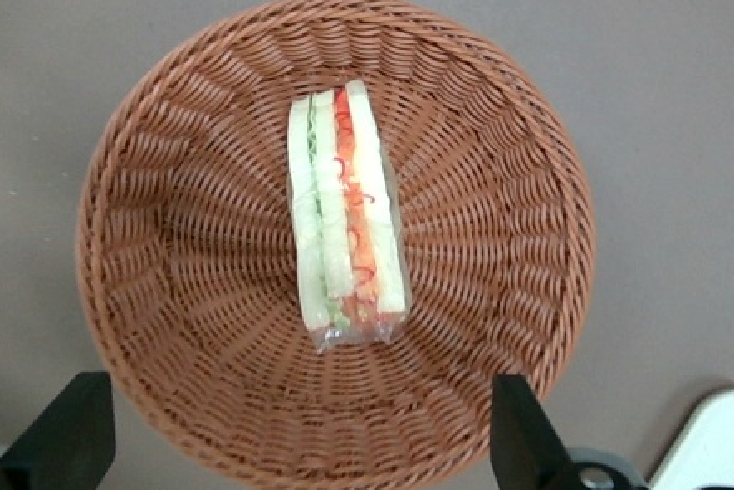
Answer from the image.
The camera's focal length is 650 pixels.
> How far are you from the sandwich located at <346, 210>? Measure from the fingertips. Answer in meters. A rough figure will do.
0.15 meters in a straight line.
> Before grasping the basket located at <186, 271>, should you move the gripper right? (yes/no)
No.
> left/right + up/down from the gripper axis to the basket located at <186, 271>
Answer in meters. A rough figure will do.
You'd move 0.09 meters left and 0.05 meters down.
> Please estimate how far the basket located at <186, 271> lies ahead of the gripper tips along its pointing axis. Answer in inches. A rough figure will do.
Still 9 inches.
